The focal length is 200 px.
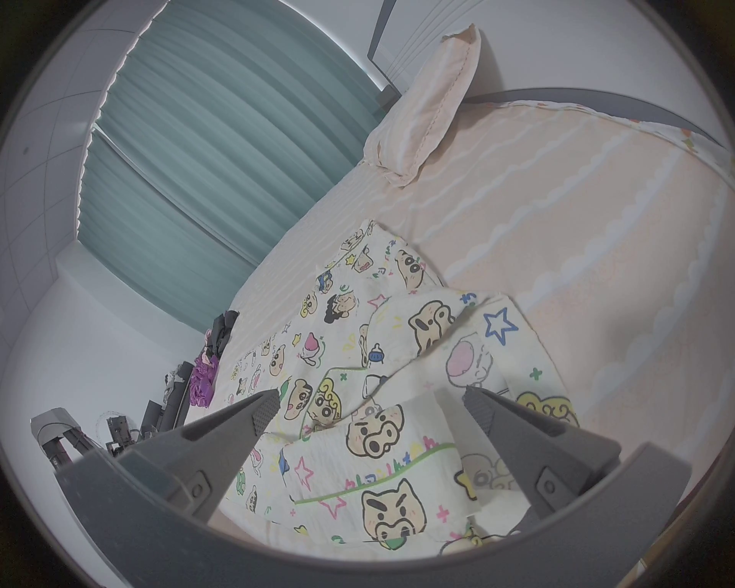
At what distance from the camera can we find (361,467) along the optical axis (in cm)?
11.2

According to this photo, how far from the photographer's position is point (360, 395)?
0.554ft

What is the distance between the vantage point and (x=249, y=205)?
1385 mm

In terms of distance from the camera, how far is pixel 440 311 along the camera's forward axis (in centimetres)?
14.9

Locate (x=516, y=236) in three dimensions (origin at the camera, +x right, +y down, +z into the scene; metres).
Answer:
(0.139, -0.054, 0.153)

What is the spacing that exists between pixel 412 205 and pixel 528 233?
0.668 ft

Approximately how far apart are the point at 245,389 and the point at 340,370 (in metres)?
0.32

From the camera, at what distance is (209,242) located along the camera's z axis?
1.48 m

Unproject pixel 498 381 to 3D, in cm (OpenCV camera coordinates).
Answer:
(8.6, 5.7, 10.9)

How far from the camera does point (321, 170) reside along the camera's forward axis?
4.351 ft

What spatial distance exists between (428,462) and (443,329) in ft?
0.30

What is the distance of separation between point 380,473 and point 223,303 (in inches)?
95.48

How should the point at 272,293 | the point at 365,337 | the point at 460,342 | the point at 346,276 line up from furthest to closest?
1. the point at 272,293
2. the point at 346,276
3. the point at 365,337
4. the point at 460,342

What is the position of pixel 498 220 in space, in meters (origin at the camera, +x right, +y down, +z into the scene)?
(0.138, -0.077, 0.177)

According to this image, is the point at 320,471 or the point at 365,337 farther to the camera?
the point at 365,337

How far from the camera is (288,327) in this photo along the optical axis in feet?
1.14

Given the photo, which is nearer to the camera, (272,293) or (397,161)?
(397,161)

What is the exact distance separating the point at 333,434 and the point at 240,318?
87.7 cm

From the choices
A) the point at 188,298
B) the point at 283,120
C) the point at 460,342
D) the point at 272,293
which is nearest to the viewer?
the point at 460,342

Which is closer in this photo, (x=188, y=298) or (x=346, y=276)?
(x=346, y=276)

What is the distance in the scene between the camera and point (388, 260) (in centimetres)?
23.6

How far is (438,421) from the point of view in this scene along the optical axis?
0.10 meters

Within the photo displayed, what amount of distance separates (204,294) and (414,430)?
2466 millimetres
